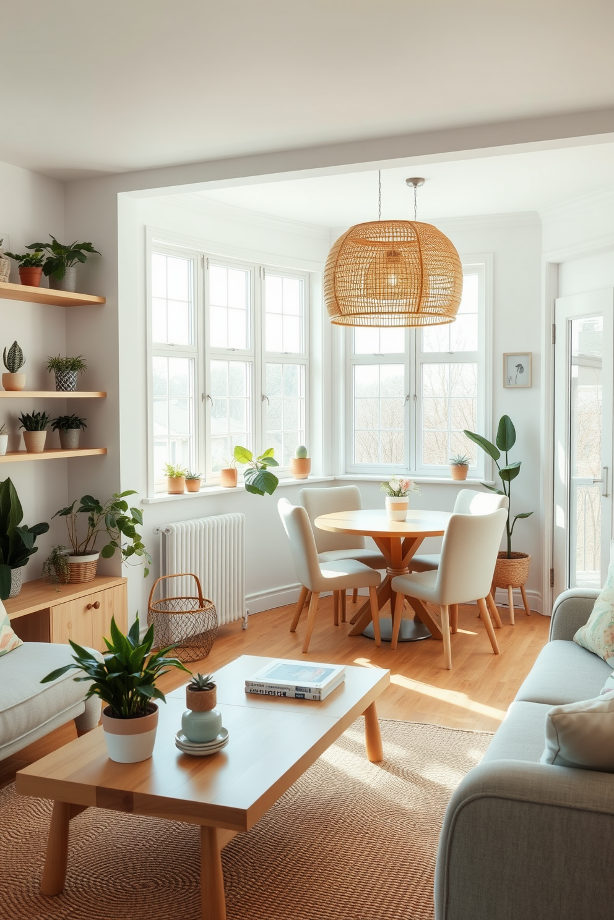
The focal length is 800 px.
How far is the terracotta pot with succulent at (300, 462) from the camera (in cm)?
584.0
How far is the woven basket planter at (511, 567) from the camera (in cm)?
533.2
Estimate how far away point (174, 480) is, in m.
4.86
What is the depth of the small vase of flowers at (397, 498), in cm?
500.8
